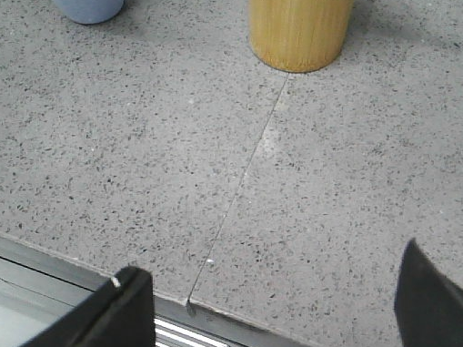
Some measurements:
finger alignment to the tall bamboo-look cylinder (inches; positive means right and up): (1, 3)
